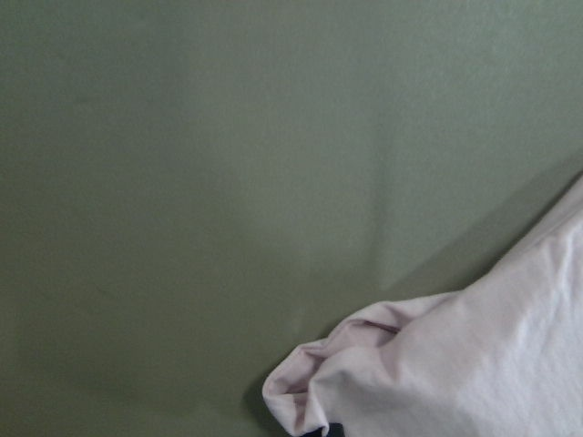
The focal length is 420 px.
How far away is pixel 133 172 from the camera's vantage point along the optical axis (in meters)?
0.15

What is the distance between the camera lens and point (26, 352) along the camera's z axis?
0.15 meters

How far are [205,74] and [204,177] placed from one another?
3.7 cm

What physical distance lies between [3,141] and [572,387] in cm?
22.2

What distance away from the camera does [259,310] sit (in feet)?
0.51

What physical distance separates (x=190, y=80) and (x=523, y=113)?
0.12 meters

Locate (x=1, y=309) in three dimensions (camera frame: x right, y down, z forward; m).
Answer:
(-0.103, 0.031, 0.150)

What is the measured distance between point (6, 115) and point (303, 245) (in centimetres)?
11.4

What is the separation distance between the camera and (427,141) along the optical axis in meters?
0.16

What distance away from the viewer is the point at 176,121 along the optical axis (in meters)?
0.15

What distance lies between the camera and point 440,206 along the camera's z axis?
0.519ft

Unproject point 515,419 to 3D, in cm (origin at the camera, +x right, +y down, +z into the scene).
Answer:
(8.0, 7.1, 15.1)

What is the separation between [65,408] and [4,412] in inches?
0.86

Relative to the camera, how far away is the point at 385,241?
15.7 cm

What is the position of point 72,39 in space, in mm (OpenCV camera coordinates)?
(-76, -63, 147)

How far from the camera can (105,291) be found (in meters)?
0.15

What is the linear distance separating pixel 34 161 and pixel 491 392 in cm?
18.0

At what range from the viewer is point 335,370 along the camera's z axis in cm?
14.8
